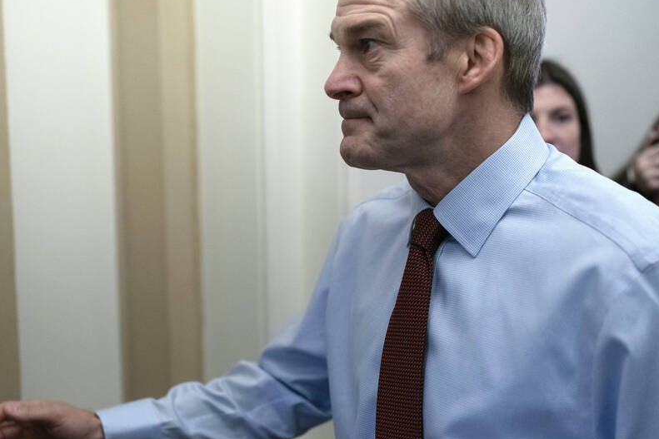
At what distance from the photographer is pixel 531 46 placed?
1000mm

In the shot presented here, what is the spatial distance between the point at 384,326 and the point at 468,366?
14 centimetres

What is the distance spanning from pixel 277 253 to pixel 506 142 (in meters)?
0.65

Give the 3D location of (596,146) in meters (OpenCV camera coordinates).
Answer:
(0.83, -0.23, 2.55)

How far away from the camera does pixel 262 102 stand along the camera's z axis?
1.48 m

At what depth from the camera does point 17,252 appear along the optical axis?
125 centimetres

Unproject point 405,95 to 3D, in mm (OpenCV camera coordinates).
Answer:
(87, -143, 938)

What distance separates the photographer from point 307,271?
5.13ft

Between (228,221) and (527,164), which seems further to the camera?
(228,221)

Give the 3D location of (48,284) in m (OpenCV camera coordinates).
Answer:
(-0.47, 0.11, 1.30)

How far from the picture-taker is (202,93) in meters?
1.50

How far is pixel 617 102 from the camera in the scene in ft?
8.50

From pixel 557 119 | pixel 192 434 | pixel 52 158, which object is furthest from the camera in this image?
pixel 557 119

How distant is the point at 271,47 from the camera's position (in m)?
1.48

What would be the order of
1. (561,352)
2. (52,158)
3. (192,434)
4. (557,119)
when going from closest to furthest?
(561,352) → (192,434) → (52,158) → (557,119)

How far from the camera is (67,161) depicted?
134 cm

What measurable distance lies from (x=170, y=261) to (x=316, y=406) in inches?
18.1

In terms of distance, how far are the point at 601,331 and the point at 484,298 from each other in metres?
0.13

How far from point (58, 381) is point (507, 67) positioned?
0.89 meters

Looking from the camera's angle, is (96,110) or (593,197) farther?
(96,110)

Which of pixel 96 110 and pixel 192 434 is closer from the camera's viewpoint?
pixel 192 434

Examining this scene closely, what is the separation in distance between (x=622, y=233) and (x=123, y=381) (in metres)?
0.98

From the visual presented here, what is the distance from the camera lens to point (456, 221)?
958mm
